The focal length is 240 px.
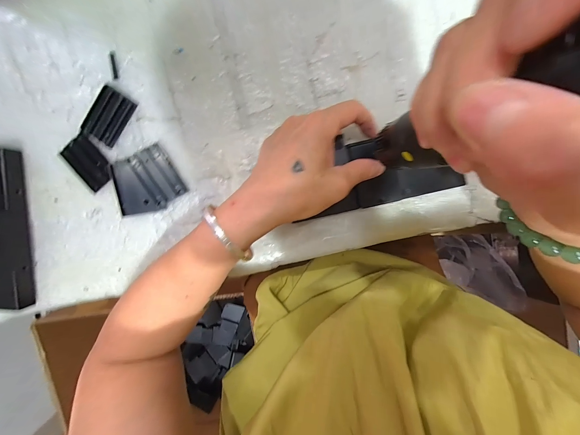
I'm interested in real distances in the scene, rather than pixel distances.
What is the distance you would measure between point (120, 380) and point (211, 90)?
267mm

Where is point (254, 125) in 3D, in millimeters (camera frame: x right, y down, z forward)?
(-36, -93, 248)

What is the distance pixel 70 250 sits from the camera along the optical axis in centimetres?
26.3

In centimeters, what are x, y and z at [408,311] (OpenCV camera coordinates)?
(11.1, 8.8, 23.0)

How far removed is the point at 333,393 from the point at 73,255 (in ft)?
0.95

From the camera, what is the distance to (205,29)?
0.781 feet

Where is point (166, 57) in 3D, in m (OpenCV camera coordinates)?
(-0.122, -0.158, 0.241)

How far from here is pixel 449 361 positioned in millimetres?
159

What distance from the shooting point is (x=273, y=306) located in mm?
323

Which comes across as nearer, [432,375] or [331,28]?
[432,375]

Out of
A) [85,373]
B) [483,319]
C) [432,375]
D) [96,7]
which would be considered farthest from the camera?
[96,7]

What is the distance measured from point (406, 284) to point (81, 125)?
36.3cm

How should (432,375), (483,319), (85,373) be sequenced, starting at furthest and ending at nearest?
(85,373) > (483,319) > (432,375)

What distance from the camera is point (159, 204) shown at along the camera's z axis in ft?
0.82

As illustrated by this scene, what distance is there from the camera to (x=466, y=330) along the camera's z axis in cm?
17.2

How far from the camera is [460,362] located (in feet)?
0.49

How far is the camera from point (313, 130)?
17.4 centimetres

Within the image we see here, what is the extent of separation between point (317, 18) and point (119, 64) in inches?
7.91

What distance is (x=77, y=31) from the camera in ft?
0.78

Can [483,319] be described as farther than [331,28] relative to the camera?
No

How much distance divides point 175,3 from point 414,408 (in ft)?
1.23

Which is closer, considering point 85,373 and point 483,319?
point 483,319

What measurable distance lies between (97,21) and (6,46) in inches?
3.97
